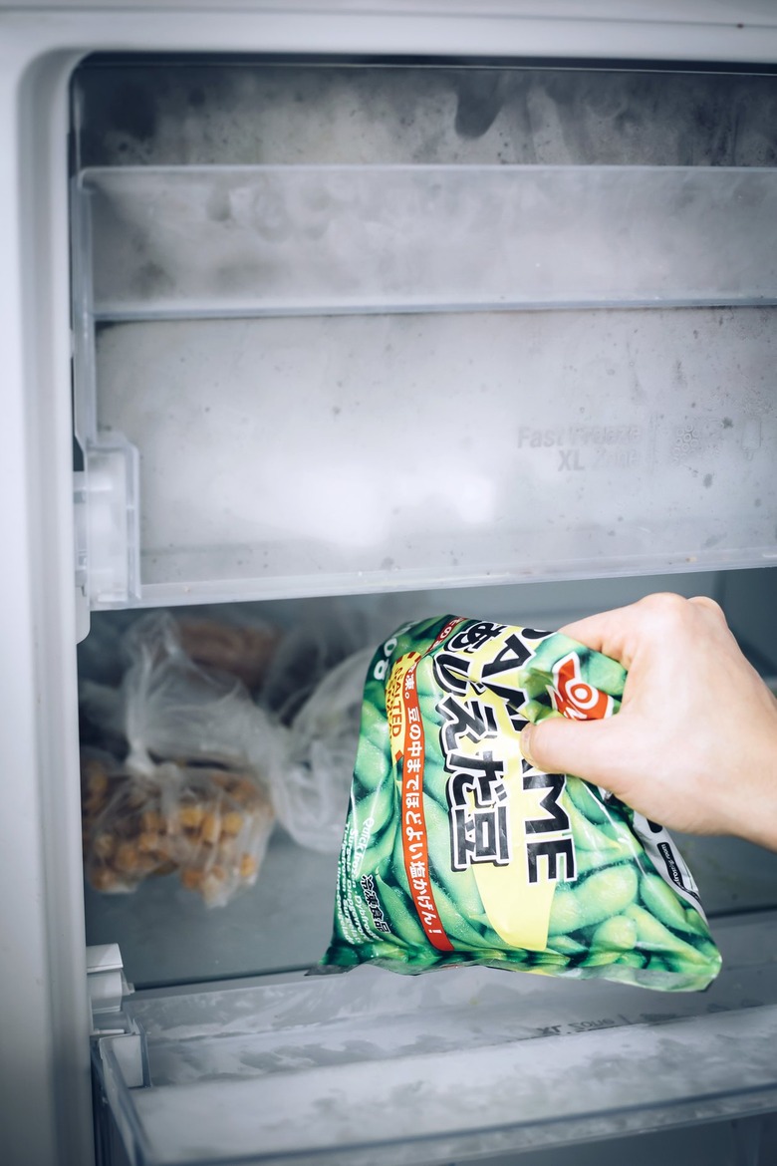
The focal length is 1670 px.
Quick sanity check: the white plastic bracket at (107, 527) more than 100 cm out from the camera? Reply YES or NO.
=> NO.
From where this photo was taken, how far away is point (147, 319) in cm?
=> Close to 85.2 cm.
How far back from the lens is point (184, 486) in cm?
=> 87.9 cm, roughly.
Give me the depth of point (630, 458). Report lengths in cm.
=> I'd estimate 93.3 cm.
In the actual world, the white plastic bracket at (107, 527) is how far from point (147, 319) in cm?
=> They're about 10.8 cm apart.
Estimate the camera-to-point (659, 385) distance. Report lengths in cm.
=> Looks like 92.9 cm.
